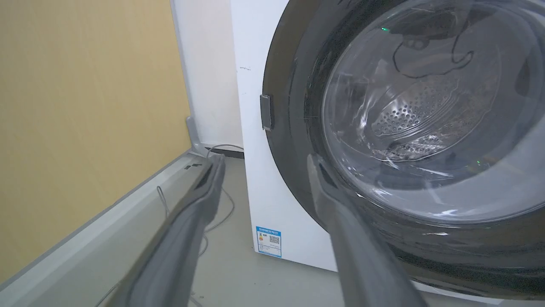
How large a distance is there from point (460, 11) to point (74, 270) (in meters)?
1.085

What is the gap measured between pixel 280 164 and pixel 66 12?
0.692 metres

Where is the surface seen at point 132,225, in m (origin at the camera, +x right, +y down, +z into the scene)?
(-0.516, 0.291, 0.764)

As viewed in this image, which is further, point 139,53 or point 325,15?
point 139,53

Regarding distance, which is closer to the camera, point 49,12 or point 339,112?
point 339,112

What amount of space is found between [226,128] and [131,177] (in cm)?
46.6

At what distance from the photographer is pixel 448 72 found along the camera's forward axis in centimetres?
30.8

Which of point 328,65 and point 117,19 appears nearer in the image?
point 328,65

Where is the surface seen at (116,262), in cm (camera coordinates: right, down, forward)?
(-48.3, 35.8, 63.0)

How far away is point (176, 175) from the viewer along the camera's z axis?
1.044 meters

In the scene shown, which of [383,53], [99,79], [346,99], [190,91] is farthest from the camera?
[190,91]

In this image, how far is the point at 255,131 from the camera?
0.402 metres

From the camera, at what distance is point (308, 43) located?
0.291m

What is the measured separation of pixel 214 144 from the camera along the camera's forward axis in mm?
1143

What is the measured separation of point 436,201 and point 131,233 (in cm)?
91.1

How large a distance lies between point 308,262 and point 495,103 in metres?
0.521

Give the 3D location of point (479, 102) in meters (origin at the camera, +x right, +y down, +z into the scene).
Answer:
(0.333, -0.072, 0.311)

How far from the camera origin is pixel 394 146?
0.384 meters

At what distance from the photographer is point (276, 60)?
30.2 centimetres

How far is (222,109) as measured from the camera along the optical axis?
1021mm

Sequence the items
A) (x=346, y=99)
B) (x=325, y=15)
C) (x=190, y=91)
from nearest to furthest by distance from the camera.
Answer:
1. (x=325, y=15)
2. (x=346, y=99)
3. (x=190, y=91)

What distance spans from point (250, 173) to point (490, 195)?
44.6 cm

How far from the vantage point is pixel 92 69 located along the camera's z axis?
0.602 m
